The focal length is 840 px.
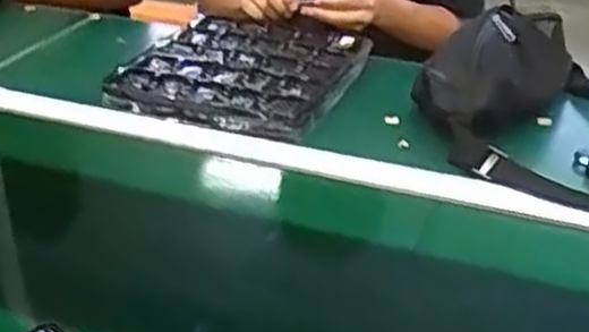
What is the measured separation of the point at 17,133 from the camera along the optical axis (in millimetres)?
1298

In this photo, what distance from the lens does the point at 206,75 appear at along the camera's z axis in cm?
105.5

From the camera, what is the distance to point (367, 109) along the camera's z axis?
100.6 centimetres

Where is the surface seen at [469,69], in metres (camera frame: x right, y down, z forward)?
(0.189, -0.104, 0.904)

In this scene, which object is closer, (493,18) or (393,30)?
(493,18)

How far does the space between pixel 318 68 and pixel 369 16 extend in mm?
195

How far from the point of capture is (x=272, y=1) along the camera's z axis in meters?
1.199

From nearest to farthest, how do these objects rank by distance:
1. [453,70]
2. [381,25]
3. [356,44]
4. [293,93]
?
[453,70]
[293,93]
[356,44]
[381,25]

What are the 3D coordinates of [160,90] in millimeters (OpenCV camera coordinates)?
(-163, -92, 1019)

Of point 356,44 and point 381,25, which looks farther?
point 381,25

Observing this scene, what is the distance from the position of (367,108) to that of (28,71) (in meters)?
0.505

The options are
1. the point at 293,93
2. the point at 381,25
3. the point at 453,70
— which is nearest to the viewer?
the point at 453,70

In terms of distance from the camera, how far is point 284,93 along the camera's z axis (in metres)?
1.013

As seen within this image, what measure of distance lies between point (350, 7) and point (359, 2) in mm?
16

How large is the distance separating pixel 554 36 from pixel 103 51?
65.8 cm

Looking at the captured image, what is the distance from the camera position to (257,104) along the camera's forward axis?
3.212 feet

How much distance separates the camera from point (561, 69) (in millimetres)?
1047

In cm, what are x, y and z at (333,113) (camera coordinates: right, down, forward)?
(4.6, -6.1, 98.8)

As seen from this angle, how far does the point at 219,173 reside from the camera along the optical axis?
5.727ft

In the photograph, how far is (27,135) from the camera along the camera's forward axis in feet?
4.379

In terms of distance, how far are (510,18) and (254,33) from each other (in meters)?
0.363

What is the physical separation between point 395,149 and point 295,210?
0.408m

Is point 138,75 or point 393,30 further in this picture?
point 393,30
